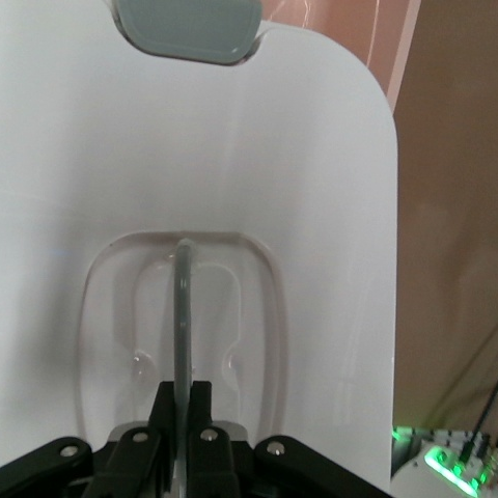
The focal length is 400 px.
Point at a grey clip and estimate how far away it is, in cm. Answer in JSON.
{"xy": [184, 27], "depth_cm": 17.9}
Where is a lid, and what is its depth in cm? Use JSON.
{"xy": [9, 134], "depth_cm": 16.6}
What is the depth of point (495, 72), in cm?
56.2
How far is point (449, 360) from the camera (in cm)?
63.1
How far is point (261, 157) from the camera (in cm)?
19.5
